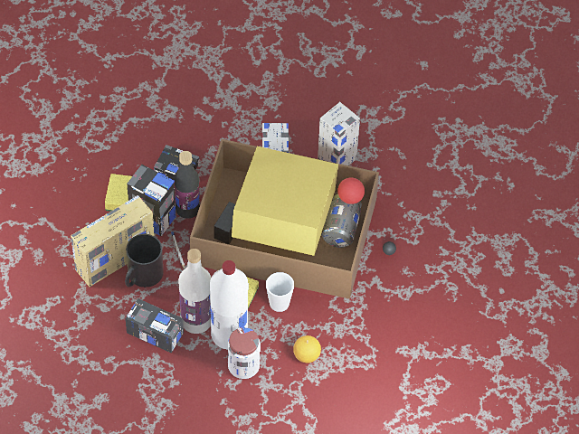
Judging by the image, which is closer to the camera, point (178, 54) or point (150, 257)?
point (150, 257)

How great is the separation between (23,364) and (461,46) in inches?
57.19

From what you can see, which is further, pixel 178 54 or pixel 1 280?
pixel 178 54

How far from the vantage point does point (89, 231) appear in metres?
4.914

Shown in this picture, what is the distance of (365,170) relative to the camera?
5071 millimetres

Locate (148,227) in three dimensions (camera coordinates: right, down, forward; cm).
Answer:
(-34.0, 2.5, 498.9)

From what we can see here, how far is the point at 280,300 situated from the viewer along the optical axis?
492.8cm

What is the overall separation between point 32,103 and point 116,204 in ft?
1.331

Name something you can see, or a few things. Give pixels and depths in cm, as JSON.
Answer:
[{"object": "box", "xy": [284, 201], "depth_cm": 495.3}]

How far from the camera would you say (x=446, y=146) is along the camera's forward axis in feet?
17.258

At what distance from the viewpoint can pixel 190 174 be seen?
499.2 cm

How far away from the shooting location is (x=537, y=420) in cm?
484.1

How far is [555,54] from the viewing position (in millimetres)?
5427

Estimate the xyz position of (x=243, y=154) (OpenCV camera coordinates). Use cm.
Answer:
(-11.4, -15.6, 513.7)

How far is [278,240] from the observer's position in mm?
4958

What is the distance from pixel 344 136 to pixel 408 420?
0.735 metres

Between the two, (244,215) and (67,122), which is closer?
(244,215)

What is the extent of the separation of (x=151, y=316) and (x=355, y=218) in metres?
0.566
